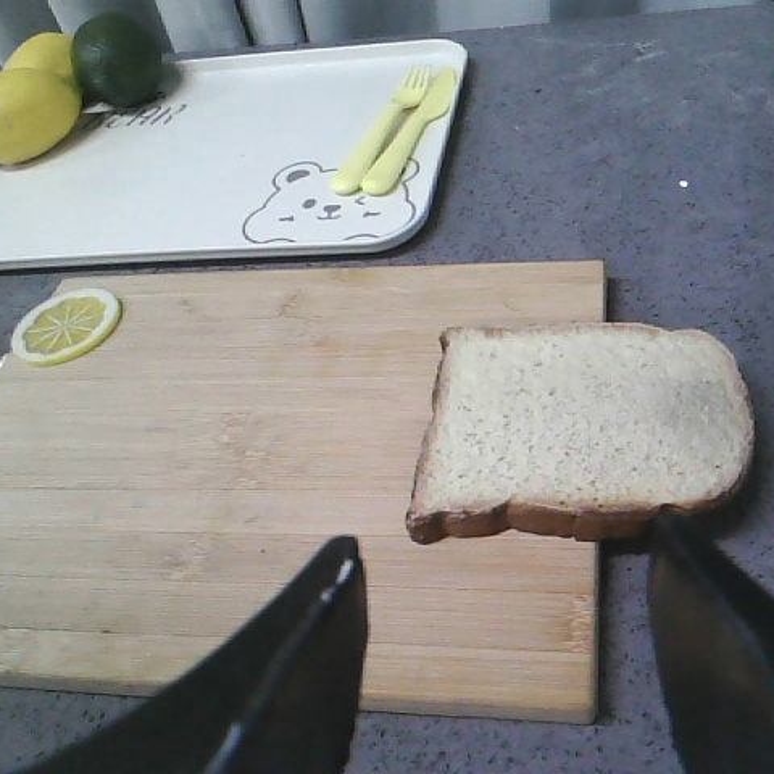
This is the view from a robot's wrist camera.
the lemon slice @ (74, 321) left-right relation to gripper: left
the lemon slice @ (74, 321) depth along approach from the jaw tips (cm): 33
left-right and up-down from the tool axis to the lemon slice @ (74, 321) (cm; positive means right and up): [-24, -6]
